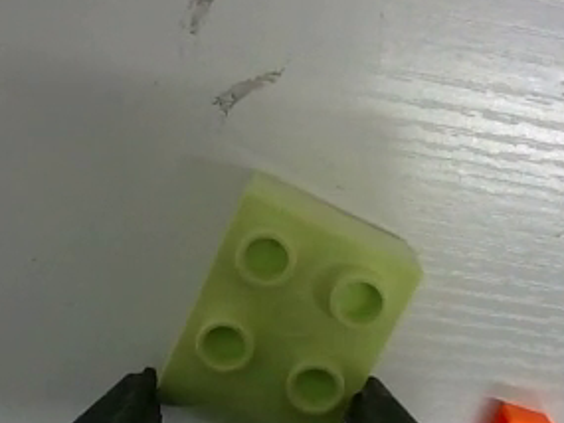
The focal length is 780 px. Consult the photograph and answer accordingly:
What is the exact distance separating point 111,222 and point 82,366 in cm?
3.0

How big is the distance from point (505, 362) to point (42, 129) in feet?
0.315

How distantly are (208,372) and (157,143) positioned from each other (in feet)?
0.137

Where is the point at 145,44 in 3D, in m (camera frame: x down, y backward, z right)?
(-0.028, -0.137, -0.023)

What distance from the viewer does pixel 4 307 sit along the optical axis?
147 millimetres

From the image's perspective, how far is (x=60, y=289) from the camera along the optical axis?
14.6 centimetres

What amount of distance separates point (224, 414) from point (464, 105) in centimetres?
6.8

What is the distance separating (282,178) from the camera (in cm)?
14.0

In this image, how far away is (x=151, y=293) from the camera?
145 mm

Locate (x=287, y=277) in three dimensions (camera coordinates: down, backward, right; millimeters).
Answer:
(10, -120, 1)

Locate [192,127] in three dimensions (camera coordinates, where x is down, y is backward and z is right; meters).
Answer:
(-0.015, -0.139, -0.016)

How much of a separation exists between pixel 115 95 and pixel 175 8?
18 millimetres

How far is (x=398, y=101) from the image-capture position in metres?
0.137

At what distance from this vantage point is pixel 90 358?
0.148m

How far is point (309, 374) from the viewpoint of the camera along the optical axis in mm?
127

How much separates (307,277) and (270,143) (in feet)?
0.095

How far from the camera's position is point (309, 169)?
140mm

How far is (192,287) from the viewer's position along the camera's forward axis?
145 mm
